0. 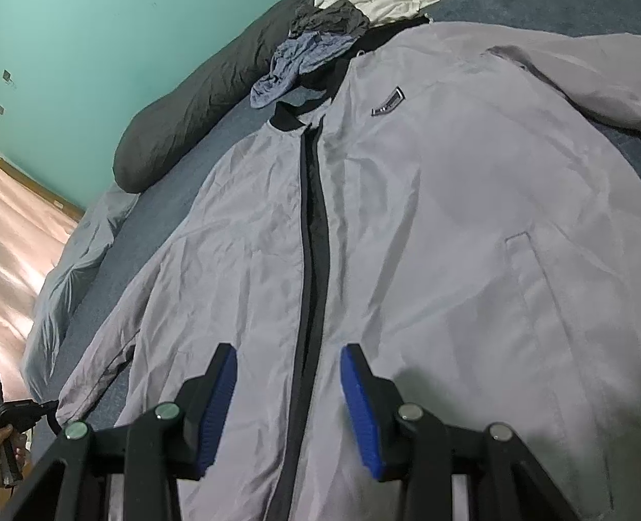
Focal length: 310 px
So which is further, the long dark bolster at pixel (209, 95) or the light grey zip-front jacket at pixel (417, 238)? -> The long dark bolster
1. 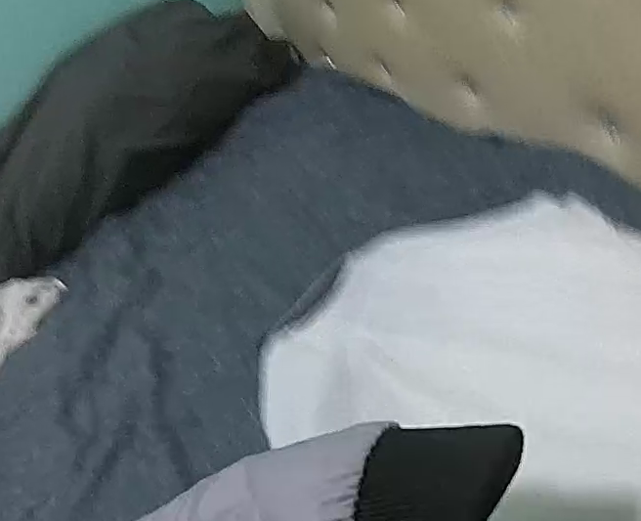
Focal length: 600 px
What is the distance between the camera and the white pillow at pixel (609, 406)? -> 20.5 cm
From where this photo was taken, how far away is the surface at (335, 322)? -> 36.1 cm
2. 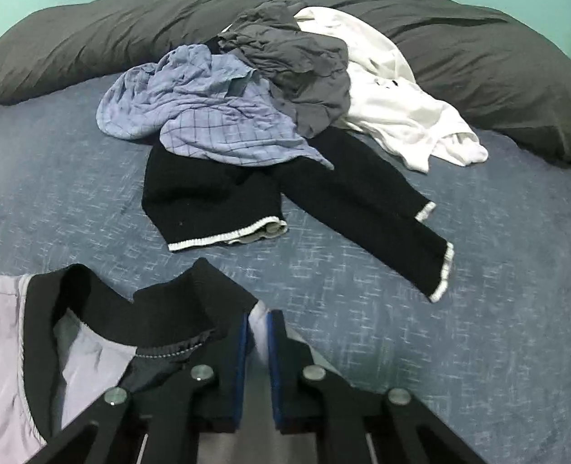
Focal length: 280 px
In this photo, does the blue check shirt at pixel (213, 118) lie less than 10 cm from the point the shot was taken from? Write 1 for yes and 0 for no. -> 0
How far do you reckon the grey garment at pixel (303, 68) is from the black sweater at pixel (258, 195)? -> 20.2 cm
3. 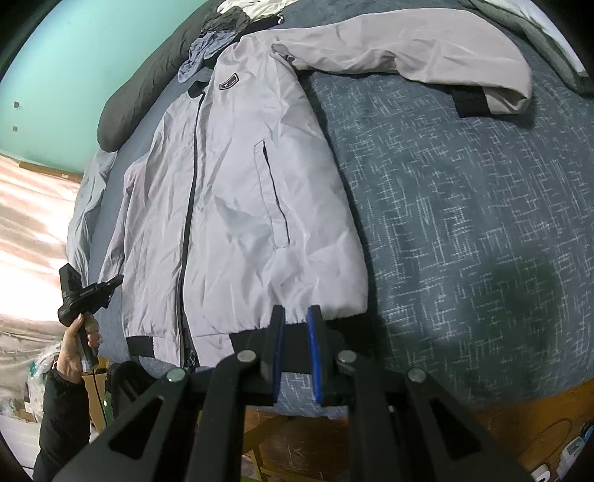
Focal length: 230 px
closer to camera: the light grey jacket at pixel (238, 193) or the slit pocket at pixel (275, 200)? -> The slit pocket
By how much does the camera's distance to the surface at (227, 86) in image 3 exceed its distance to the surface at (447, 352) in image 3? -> 19.8 cm
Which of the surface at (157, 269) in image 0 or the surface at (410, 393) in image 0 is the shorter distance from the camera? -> The surface at (410, 393) in image 0
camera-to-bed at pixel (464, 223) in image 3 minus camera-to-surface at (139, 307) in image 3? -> -21.5 cm
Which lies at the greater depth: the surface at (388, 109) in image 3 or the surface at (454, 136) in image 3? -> The surface at (388, 109) in image 3
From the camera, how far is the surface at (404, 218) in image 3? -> 15.3 cm
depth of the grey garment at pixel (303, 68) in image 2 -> 31.2 cm
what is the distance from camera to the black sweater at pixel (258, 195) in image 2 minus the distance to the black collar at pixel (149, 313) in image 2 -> 7.6 cm
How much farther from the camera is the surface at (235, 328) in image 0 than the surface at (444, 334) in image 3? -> 14.1 cm
